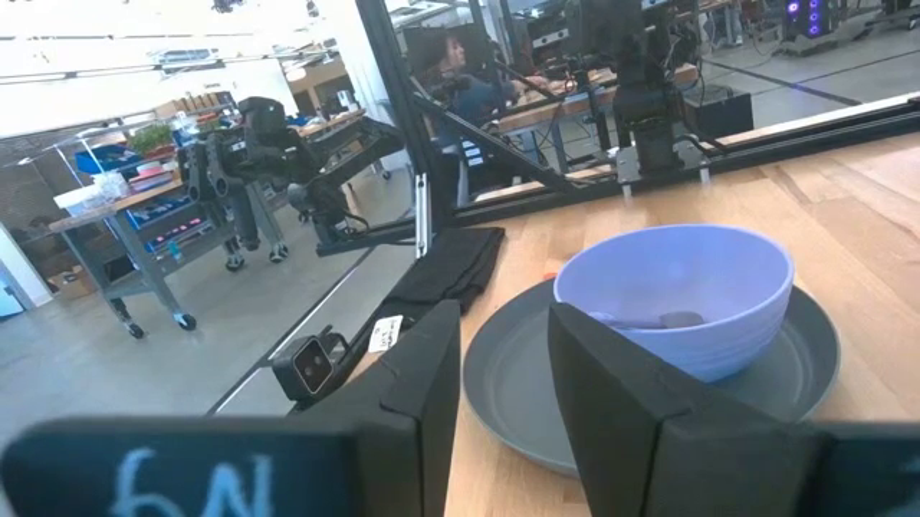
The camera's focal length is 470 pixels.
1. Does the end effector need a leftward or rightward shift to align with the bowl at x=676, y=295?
Right
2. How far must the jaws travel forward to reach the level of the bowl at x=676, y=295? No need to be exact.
25 centimetres
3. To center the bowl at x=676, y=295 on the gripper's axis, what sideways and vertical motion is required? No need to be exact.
Right 16 centimetres, then down 11 centimetres
